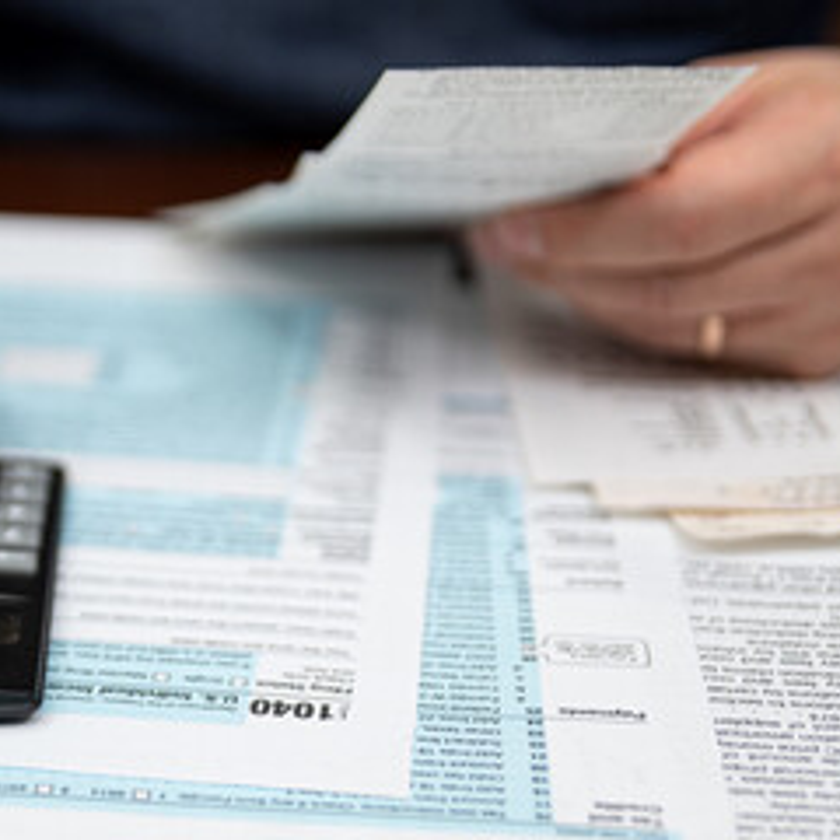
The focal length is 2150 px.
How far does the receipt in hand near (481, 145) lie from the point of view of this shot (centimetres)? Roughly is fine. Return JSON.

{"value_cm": 51}

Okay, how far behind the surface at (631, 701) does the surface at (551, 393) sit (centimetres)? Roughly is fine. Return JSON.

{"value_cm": 12}

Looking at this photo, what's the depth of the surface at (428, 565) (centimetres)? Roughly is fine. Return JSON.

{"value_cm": 51}

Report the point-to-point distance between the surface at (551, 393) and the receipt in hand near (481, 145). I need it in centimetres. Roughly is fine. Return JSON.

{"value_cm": 10}

